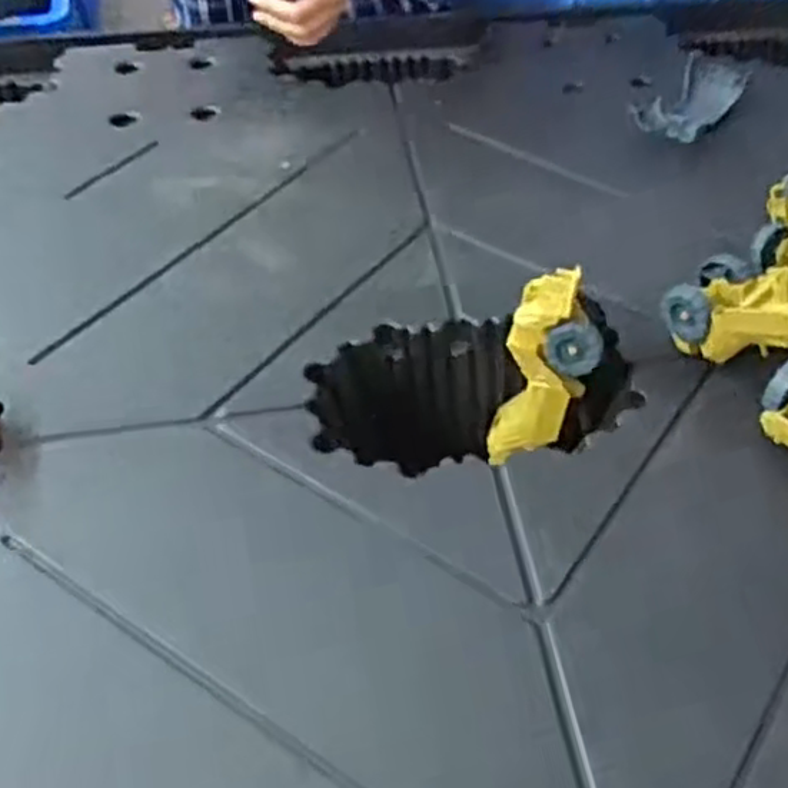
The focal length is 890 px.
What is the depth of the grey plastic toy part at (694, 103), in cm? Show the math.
Opposite edges: (652, 134), (733, 60)
Physical size ≈ 10.5 cm
Size in the image = sqrt((733 - 652)^2 + (134 - 60)^2) = 110 px
Depth = focal length * physical size / size in the image = 890 * 10.5 / 110 = 85.0 cm
